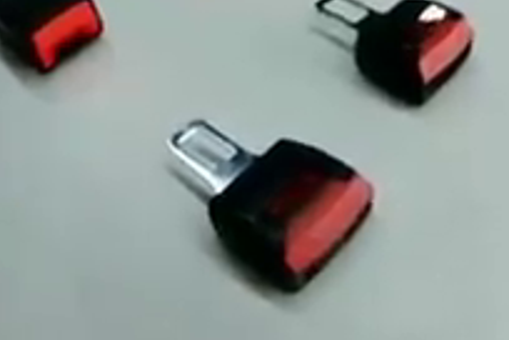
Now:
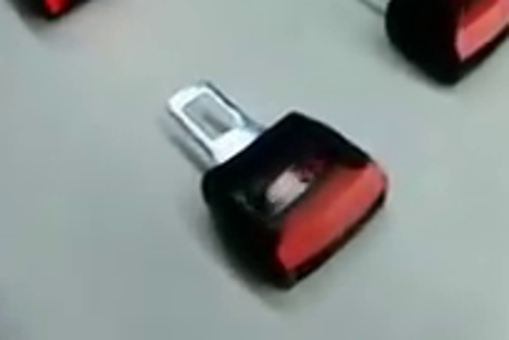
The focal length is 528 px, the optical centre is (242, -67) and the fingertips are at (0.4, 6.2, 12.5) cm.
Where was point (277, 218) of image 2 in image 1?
[281, 231]
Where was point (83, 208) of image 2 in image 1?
[96, 241]
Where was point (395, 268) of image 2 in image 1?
[385, 273]
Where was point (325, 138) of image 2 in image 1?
[315, 158]
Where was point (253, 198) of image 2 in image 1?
[259, 216]
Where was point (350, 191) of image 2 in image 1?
[342, 202]
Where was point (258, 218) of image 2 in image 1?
[264, 233]
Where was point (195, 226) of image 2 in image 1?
[203, 247]
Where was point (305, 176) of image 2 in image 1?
[303, 192]
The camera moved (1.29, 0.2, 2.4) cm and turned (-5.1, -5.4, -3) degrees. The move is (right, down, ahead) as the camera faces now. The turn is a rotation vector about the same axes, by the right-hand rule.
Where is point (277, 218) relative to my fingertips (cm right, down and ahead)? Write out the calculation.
Match in image 1: (281, 231)
Lens distortion: too large to triangulate
Depth by eye ≈ 14.5 cm
Right of the camera ≈ 1.1 cm
Down from the camera ≈ 8.7 cm
From the fingertips = (right, down, depth) - fingertips = (1.1, 8.7, 14.5) - (0.4, 6.2, 12.5) = (0.7, 2.5, 2.0) cm
Would closing now pinch that exact spot? no
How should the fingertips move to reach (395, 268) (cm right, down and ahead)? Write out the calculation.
Match in image 1: (385, 273)
Lens distortion: too large to triangulate
Depth by eye ≈ 14.5 cm
Right of the camera ≈ 5.1 cm
Down from the camera ≈ 11.2 cm
From the fingertips = (right, down, depth) - fingertips = (5.1, 11.2, 14.5) - (0.4, 6.2, 12.5) = (4.7, 5.0, 2.0) cm
Would closing now pinch that exact spot? no
